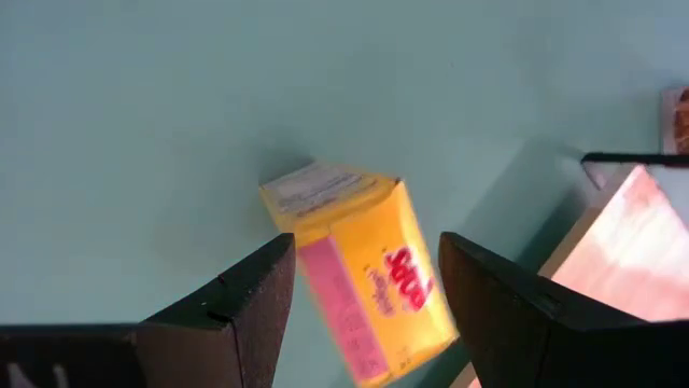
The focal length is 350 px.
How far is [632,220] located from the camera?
27.3cm

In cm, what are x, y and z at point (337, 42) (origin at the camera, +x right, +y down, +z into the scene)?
(-0.3, -10.2, 23.2)

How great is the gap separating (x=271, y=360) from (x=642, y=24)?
16.68 inches

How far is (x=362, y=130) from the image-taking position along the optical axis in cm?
24.4

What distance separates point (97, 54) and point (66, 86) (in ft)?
0.080

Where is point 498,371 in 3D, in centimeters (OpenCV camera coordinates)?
(3.4, 3.8, 7.4)

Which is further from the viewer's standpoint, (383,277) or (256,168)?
(256,168)

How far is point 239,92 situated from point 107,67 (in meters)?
0.072

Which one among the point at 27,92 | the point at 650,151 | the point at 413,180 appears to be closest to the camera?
the point at 27,92

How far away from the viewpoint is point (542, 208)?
0.302 metres

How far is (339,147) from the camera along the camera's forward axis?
0.240m

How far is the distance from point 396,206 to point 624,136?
0.321m

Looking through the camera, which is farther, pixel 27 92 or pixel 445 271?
pixel 27 92

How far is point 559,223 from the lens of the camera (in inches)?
12.17

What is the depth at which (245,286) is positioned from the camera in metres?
0.071

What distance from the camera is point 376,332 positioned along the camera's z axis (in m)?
0.125

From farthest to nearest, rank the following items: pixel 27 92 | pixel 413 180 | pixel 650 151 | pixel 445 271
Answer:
1. pixel 650 151
2. pixel 413 180
3. pixel 27 92
4. pixel 445 271

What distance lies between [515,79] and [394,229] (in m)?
0.224

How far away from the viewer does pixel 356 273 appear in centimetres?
12.0

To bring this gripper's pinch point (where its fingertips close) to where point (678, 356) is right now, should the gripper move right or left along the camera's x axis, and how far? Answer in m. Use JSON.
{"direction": "right", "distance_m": 0.027}

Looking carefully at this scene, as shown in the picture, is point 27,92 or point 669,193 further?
point 669,193

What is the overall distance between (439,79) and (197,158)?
17.9 cm

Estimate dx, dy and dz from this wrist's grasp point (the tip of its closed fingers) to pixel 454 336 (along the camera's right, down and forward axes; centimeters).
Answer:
(3.5, 3.8, 3.0)

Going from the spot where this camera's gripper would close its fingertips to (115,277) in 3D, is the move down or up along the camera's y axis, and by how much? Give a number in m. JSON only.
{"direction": "down", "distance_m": 0.030}

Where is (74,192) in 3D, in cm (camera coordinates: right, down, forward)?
(-15.1, -0.2, 19.6)

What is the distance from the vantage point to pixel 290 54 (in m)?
0.224

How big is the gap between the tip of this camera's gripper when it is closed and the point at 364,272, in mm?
15
